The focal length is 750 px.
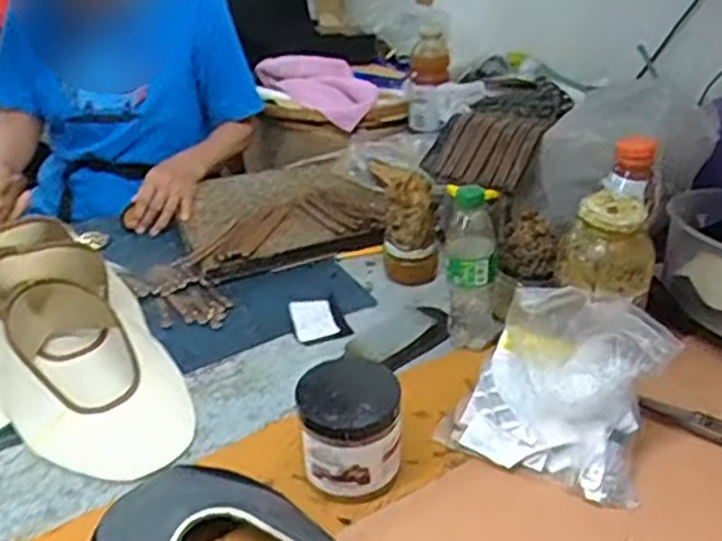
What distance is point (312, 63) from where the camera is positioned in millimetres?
1389

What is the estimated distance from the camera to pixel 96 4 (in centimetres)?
116.7

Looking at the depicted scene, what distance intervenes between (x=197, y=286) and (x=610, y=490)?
1.789 feet

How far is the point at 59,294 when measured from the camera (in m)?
0.810

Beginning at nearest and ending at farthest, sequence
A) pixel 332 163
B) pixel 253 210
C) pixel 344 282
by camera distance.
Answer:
pixel 344 282
pixel 253 210
pixel 332 163

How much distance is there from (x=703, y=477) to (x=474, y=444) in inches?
8.21

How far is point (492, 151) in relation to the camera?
0.903 meters

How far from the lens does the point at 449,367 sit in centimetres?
81.2

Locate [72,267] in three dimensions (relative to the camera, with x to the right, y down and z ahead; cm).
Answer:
(-32.0, -0.4, 82.3)

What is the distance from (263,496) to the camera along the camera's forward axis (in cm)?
65.1

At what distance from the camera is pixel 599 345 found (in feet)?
2.266

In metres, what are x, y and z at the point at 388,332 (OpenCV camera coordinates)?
(0.031, 0.071, 0.856)

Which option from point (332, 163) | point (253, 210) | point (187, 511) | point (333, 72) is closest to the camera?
point (187, 511)

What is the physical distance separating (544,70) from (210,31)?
541mm

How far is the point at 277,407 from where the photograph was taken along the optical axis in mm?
772

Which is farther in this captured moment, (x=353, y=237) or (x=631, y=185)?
(x=353, y=237)

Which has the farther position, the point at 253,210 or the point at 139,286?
the point at 253,210

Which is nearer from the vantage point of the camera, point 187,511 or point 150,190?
point 187,511

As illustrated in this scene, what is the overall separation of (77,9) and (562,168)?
0.788 meters

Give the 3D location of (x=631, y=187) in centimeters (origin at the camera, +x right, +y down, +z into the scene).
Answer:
(28.1, -8.6, 78.1)

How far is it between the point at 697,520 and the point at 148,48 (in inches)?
40.00

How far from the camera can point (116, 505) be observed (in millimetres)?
656

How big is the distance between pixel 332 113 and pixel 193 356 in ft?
2.223
